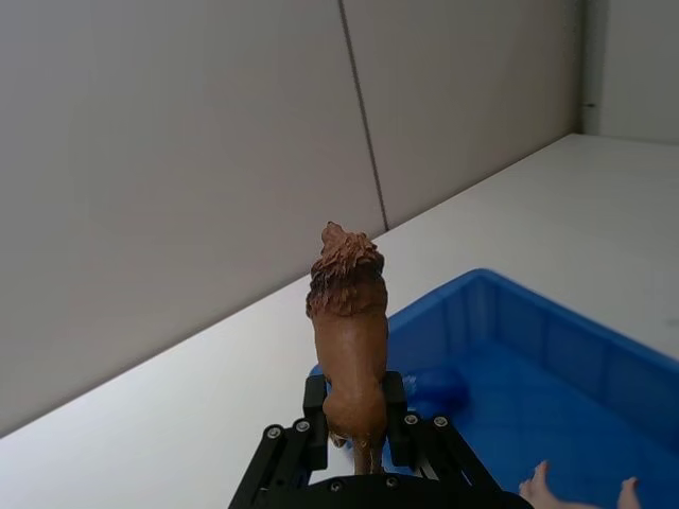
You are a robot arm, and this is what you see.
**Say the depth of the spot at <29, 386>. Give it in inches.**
16.5 inches

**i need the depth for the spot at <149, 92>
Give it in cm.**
39.8 centimeters

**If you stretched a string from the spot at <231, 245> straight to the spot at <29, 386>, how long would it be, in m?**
0.248 meters

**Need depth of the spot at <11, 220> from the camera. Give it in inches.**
14.7 inches

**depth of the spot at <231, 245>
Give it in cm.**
49.2 centimeters

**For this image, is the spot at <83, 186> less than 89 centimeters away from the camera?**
Yes

